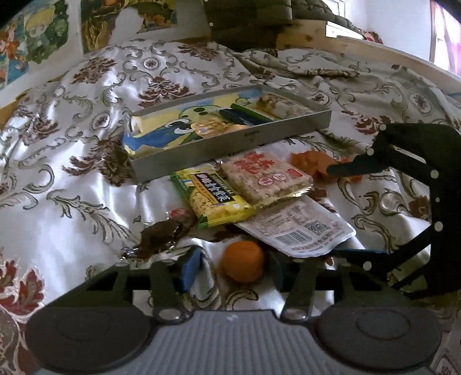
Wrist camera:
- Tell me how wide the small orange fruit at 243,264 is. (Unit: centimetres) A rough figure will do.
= 3
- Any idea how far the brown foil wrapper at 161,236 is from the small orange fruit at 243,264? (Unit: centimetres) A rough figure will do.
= 8
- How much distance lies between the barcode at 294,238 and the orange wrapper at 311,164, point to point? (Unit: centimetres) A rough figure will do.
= 13
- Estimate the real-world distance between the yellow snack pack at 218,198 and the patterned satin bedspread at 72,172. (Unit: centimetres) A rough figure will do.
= 24
